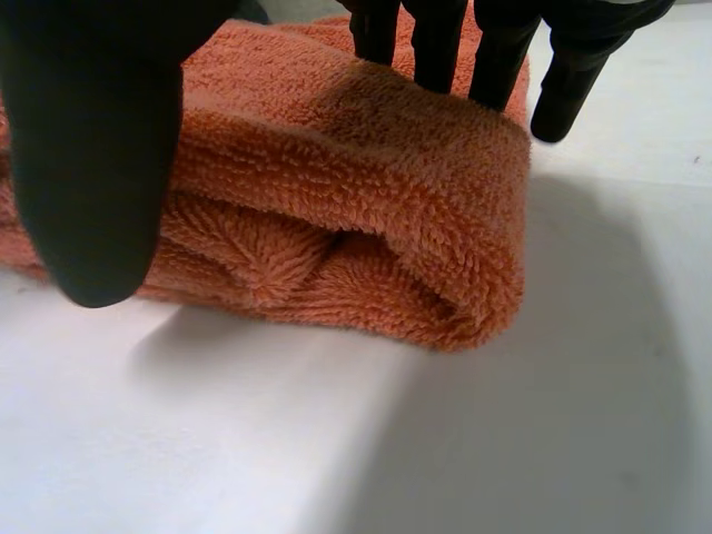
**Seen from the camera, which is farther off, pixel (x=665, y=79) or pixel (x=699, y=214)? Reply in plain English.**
The more distant is pixel (x=665, y=79).

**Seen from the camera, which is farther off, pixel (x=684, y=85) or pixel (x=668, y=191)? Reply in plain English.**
The more distant is pixel (x=684, y=85).

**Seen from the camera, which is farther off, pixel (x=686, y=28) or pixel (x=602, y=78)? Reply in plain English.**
The more distant is pixel (x=686, y=28).

